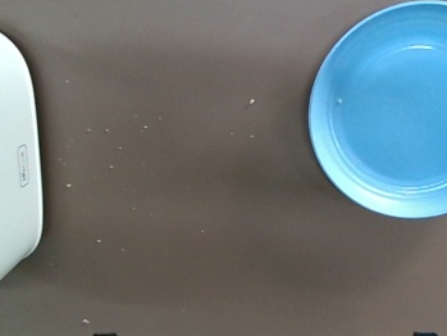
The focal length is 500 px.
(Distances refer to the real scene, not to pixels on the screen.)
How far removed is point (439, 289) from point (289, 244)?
0.169 m

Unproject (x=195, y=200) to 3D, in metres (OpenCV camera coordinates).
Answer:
(-0.026, 0.032, 0.499)

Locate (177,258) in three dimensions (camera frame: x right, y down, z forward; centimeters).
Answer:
(-4.5, 9.2, 52.3)

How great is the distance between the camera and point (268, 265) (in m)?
0.514

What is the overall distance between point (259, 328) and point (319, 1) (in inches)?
13.53

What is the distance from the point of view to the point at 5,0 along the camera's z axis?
17.92 inches

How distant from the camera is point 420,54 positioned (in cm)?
41.6

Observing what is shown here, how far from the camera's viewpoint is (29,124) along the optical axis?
1.519 feet

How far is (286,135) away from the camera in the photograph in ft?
1.521

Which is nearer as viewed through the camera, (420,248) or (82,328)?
(420,248)

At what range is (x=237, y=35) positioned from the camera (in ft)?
1.438

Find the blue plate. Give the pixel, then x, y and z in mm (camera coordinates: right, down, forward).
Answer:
(420,111), at (181, -52, 433)

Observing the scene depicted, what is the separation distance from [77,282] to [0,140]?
190mm

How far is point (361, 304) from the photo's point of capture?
0.517 metres

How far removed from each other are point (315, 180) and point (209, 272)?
0.490 ft

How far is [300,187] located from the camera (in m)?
0.480

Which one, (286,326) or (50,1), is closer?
(50,1)
